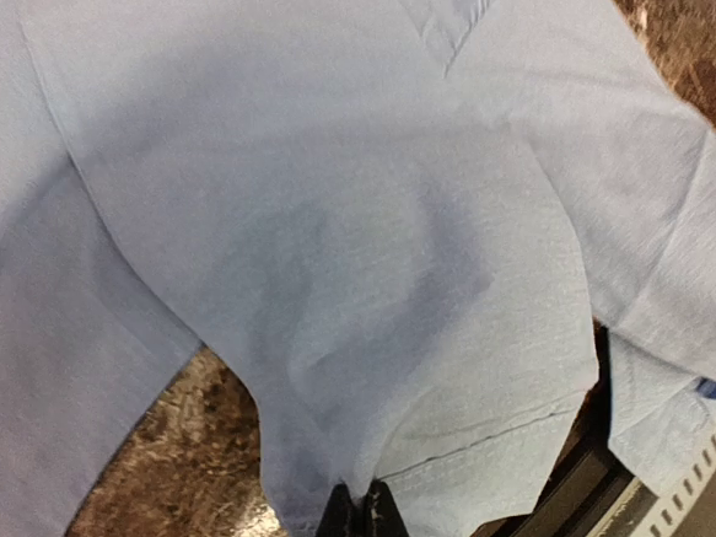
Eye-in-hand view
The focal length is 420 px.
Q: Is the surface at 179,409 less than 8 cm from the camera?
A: No.
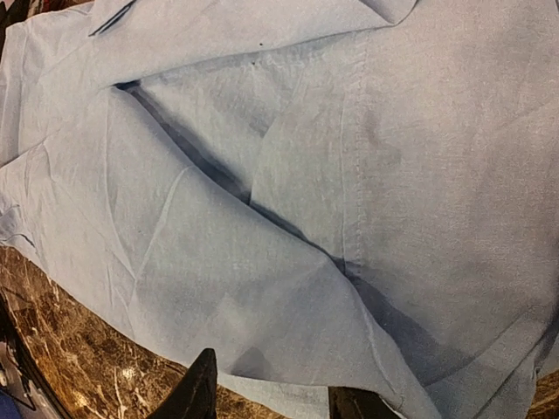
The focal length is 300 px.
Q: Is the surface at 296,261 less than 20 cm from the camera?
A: Yes.
